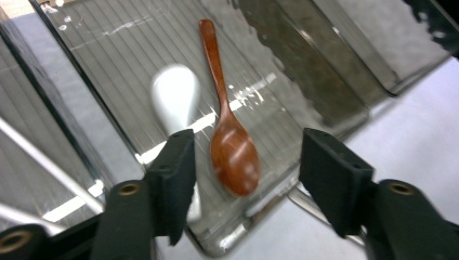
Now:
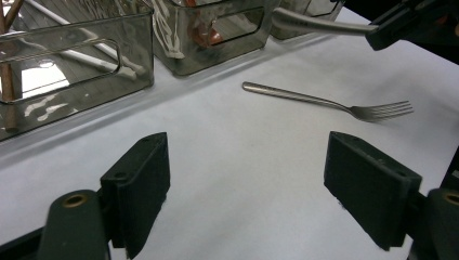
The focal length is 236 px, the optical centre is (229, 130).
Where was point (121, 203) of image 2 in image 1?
on the gripper
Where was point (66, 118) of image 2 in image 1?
out of view
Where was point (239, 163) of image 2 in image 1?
out of view
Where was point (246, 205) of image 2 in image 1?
out of view
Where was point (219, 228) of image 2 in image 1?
out of view
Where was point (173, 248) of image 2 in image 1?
out of view
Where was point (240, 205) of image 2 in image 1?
out of view
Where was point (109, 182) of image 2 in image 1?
on the gripper
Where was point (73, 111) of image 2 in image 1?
out of view
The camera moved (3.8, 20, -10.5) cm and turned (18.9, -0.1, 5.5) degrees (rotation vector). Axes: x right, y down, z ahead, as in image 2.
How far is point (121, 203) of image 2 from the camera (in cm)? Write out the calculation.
In image 1: it moves with the camera, so can't triangulate
Depth by eye ~ 6.4 cm
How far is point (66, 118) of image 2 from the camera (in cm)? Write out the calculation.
In image 1: out of view, so can't triangulate
Depth by eye ~ 19.4 cm
